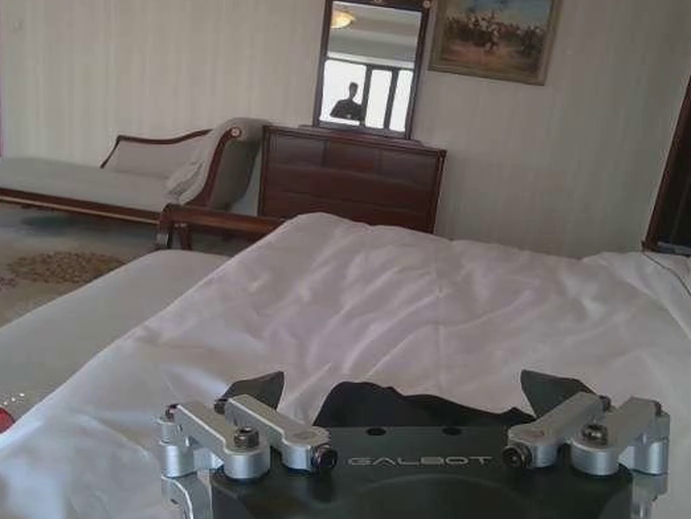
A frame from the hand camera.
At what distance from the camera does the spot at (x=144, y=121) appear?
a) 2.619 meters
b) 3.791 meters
b

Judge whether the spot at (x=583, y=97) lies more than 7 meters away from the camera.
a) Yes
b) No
b

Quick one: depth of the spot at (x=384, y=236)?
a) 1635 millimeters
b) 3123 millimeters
a

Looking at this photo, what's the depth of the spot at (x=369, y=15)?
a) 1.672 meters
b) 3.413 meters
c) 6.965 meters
b

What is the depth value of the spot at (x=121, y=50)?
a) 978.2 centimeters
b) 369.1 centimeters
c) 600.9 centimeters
b

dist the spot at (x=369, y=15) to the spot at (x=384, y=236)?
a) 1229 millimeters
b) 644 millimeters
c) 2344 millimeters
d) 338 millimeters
c

